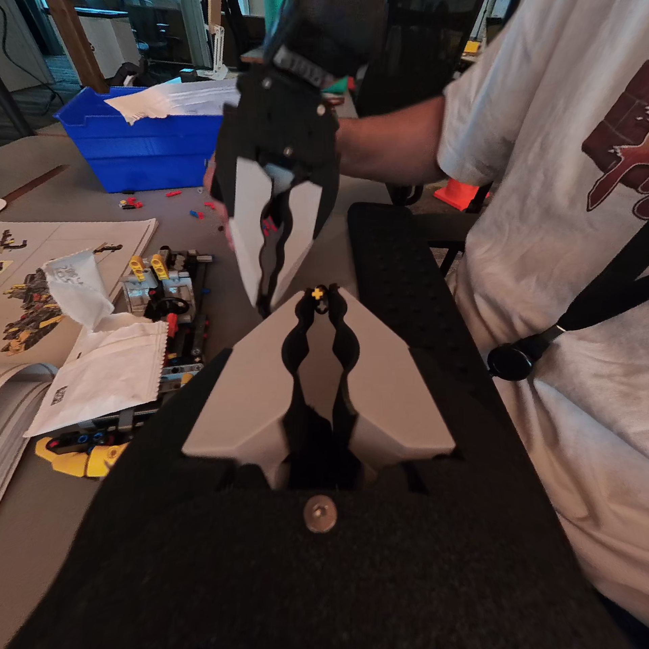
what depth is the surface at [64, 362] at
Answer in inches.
8.8 in

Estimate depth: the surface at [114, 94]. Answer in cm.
48.6 cm

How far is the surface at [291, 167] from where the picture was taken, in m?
0.207 m

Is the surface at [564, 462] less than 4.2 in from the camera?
nope

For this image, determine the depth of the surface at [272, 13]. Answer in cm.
101.8 cm

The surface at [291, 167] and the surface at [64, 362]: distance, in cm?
24.1 cm

